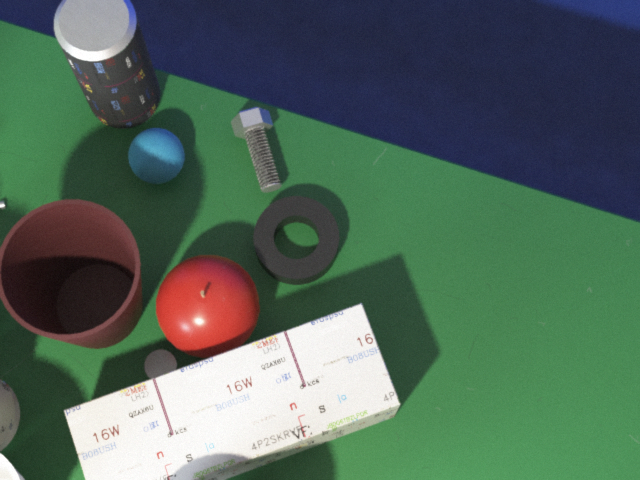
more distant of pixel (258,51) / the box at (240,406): Pixel (258,51).
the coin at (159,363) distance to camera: 87.1 cm.
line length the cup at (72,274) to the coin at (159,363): 9.0 cm.
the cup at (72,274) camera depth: 88.6 cm.
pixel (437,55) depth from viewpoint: 152.9 cm.
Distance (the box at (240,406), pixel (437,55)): 82.9 cm.
